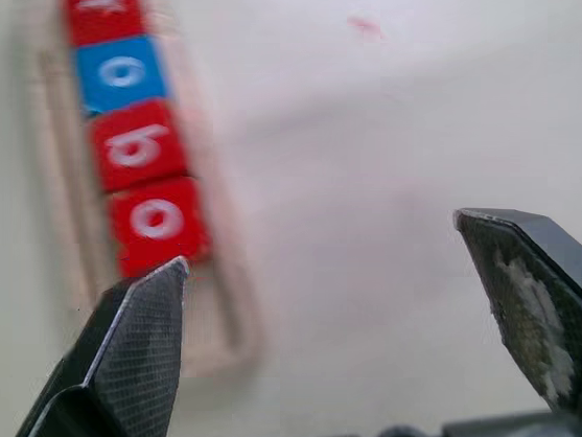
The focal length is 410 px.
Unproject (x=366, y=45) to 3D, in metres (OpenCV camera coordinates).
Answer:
(0.034, -0.078, 0.189)

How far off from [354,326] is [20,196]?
0.406 feet

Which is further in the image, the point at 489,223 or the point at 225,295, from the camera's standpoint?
the point at 225,295

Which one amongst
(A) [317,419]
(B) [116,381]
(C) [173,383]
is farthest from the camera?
(A) [317,419]

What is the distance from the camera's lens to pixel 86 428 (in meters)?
0.061

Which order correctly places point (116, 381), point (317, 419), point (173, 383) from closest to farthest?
point (116, 381) < point (173, 383) < point (317, 419)

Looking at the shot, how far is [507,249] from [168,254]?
0.097 m

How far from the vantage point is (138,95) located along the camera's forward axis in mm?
149

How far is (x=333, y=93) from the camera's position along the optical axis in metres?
0.177

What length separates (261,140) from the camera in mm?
161

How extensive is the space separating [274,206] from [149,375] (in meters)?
0.087

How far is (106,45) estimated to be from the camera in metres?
0.154

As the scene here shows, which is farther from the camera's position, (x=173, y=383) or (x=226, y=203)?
(x=226, y=203)

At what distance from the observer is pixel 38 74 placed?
149 millimetres

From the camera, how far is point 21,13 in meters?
0.156

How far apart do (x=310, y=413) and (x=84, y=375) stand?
0.095 meters

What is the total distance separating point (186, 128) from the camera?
154 mm

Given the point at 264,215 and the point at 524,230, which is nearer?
the point at 524,230

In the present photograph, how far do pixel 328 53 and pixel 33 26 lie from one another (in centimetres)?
11.9

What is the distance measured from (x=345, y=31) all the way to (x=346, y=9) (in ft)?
0.042

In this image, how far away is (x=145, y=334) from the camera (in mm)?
77

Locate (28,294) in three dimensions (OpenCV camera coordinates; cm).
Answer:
(-8.4, 2.4, 12.7)

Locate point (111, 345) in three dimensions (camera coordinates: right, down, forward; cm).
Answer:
(-2.9, 2.1, 6.6)
